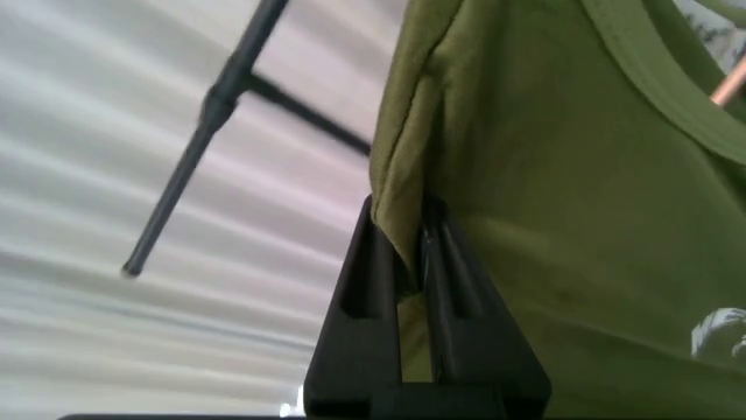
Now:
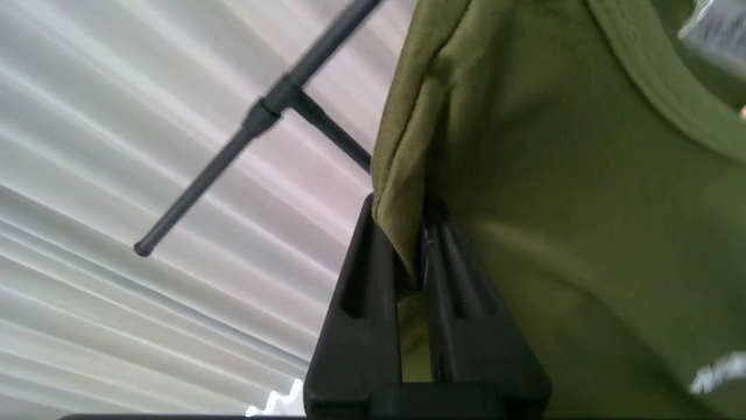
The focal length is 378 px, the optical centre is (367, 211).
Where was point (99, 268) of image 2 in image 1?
[91, 304]
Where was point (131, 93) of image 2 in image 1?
[78, 118]
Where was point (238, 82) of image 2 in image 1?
[188, 84]
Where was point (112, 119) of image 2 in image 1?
[65, 149]
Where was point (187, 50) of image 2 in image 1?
[126, 61]
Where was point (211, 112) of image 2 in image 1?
[168, 121]
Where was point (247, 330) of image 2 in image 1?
[256, 332]
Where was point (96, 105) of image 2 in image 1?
[44, 137]
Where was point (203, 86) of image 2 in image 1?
[153, 96]
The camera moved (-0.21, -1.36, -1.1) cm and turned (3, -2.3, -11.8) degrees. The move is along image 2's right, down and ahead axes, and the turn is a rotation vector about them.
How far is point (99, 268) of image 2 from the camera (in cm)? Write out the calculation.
Match in image 1: (91, 304)
Lens distortion: small
Corrected for the turn = (91, 304) rotated by (-3, 2.3, 11.8) degrees = (96, 266)
Shift in x = 96 - 99 = -3 px, too small to triangulate
Depth by eye ≈ 137.2 cm
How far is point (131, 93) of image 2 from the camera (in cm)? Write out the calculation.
Match in image 1: (78, 118)
Lens distortion: small
Corrected for the turn = (78, 118) rotated by (-3, 2.3, 11.8) degrees = (127, 88)
Shift in y = 88 - 93 = -5 px, too small to triangulate
Depth by eye ≈ 103.8 cm
